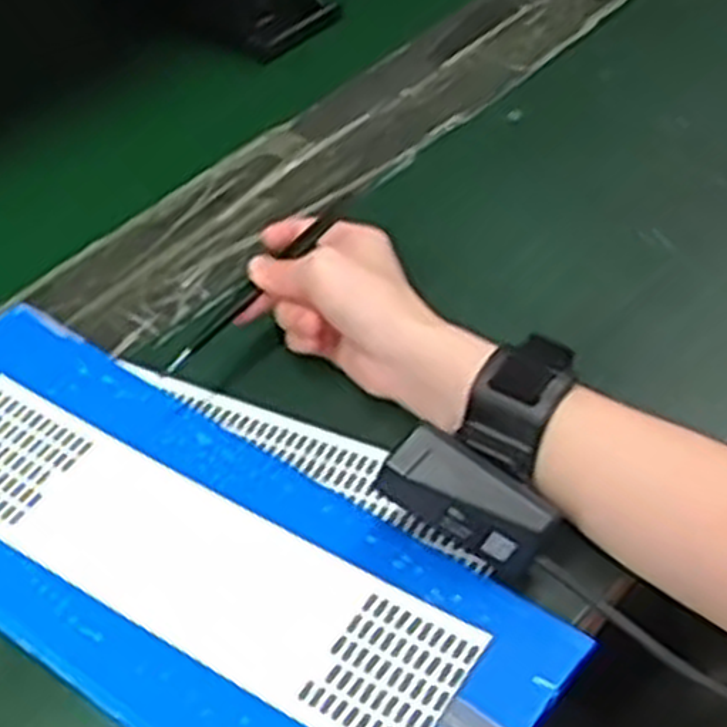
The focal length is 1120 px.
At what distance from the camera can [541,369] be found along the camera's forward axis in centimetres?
45.7

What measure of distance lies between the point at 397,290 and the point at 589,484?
11.9cm

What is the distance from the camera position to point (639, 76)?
703 millimetres

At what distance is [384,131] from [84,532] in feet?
1.048

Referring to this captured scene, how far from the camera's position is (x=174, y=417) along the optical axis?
1.704 ft

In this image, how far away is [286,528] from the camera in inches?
18.43

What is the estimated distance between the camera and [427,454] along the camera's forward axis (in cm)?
44.5

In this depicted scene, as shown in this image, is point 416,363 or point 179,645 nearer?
point 179,645

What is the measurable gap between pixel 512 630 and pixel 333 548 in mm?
82

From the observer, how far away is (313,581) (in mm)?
450

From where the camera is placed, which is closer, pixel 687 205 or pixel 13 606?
pixel 13 606

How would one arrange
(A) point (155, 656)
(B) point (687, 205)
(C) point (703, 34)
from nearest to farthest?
(A) point (155, 656), (B) point (687, 205), (C) point (703, 34)

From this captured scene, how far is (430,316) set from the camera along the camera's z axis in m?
0.490

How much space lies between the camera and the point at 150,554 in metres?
0.465

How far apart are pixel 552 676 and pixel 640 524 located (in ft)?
0.234

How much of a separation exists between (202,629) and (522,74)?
1.443ft

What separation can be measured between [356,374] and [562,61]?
31.8cm

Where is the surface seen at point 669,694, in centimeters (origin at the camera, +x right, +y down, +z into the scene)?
(19.1, 20.7, 69.2)

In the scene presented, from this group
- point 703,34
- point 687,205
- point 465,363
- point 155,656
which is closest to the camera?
point 155,656

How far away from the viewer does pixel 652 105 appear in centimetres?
67.6

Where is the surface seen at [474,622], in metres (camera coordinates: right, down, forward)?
(0.043, 0.100, 0.431)

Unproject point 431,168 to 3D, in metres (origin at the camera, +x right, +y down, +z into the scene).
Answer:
(0.040, -0.115, 0.663)

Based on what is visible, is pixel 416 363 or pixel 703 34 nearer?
pixel 416 363
